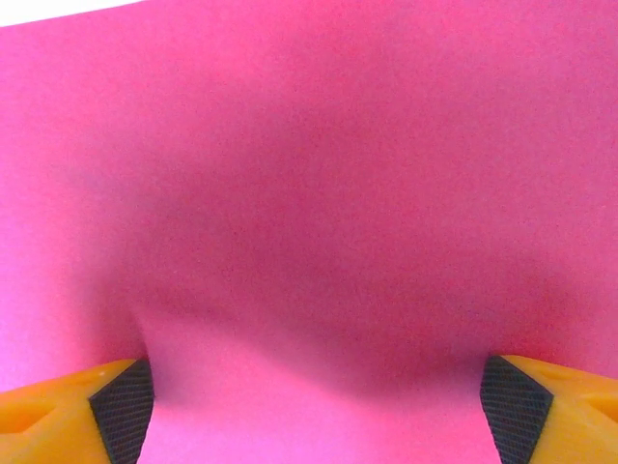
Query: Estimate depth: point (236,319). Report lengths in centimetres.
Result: Looks like 8.8 cm.
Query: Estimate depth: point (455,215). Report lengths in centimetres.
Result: Roughly 7.9 cm.
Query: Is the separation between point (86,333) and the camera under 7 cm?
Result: No.
